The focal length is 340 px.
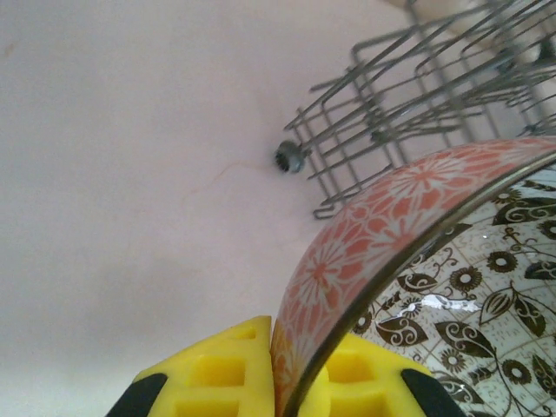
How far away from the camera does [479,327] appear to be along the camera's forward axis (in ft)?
0.45

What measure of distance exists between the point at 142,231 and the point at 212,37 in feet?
0.72

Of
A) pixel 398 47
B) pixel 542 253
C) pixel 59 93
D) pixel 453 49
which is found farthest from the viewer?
pixel 453 49

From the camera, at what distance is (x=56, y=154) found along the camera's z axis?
0.28 m

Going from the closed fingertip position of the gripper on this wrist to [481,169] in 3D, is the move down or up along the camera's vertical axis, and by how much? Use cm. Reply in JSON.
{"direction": "up", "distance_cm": 4.2}

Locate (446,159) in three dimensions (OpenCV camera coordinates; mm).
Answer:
(36, -10, 73)

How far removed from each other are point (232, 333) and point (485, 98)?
0.57 meters

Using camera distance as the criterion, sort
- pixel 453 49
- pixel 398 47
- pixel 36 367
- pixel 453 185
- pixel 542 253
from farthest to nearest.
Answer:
1. pixel 453 49
2. pixel 398 47
3. pixel 36 367
4. pixel 542 253
5. pixel 453 185

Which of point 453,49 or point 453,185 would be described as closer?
point 453,185

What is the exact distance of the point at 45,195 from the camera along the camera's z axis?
276mm

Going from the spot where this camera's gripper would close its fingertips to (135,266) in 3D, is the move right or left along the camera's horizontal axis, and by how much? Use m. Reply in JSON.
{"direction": "left", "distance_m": 0.126}

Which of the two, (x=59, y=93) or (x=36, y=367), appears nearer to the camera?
(x=36, y=367)

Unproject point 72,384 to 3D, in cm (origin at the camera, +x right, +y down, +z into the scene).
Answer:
(-15.9, 13.6, 26.1)

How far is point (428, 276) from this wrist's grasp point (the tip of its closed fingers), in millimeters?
71

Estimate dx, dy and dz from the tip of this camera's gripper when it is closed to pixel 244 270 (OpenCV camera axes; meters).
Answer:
(-0.035, 0.026, 0.241)

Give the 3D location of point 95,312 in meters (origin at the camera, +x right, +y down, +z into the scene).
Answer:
(-0.149, 0.085, 0.276)

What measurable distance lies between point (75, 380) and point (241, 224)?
18.6 cm

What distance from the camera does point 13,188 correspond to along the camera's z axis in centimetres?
26.8

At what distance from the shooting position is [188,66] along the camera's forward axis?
0.35 meters

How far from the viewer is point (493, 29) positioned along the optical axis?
528 mm

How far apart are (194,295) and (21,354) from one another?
13.2 cm

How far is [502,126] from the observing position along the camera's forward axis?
1.702 feet

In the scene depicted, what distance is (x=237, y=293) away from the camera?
328mm

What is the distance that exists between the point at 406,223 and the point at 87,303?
0.944 ft

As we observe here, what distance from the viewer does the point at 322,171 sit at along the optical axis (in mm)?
383

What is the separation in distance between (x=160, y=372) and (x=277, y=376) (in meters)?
0.02
